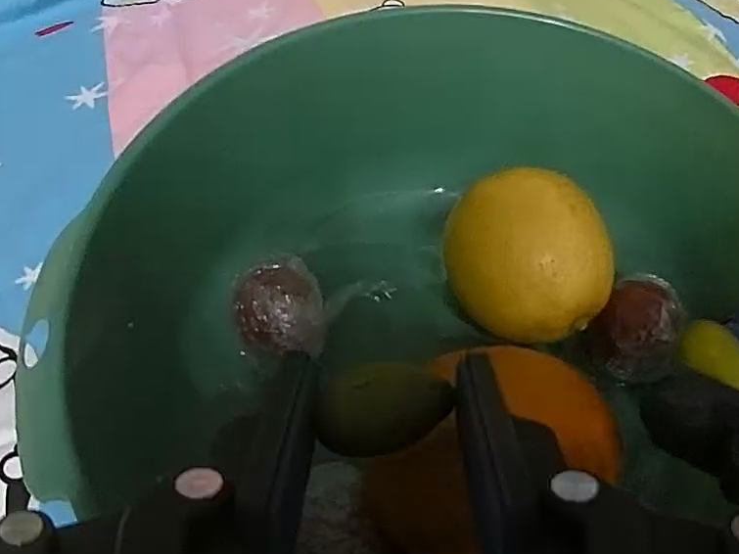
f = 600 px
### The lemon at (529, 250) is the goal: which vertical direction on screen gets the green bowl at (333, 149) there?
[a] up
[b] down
[b] down

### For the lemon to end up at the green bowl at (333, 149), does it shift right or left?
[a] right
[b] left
[b] left

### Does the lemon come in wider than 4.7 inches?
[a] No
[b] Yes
[a] No

